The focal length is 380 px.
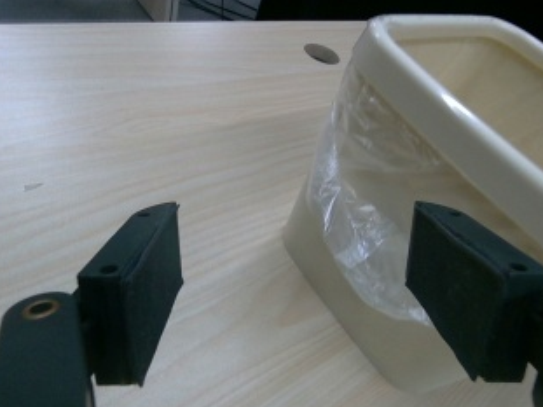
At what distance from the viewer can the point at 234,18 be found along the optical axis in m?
1.833

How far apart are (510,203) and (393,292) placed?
61mm

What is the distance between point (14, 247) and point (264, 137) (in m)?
0.207

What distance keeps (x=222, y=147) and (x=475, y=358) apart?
0.265 m

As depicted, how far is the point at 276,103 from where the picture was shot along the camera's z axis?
1.251 feet

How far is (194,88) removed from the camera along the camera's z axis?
35.9 cm

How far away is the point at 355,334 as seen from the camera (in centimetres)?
23.1

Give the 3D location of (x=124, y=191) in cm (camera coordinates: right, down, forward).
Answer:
(-10.0, -0.8, 25.8)

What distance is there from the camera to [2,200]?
22.8 centimetres

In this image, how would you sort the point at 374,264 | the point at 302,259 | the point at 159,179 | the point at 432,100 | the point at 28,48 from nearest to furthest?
the point at 432,100 < the point at 374,264 < the point at 302,259 < the point at 159,179 < the point at 28,48

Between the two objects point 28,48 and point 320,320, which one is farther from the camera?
point 28,48

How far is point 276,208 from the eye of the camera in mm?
288

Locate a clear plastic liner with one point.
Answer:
[351, 222]

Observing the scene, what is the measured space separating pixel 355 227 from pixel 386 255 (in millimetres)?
19

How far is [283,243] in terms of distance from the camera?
0.879ft

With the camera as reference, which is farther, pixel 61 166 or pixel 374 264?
pixel 61 166

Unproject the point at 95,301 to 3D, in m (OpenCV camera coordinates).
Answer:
(-0.032, 0.018, 0.067)

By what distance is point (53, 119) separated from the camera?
0.925 ft
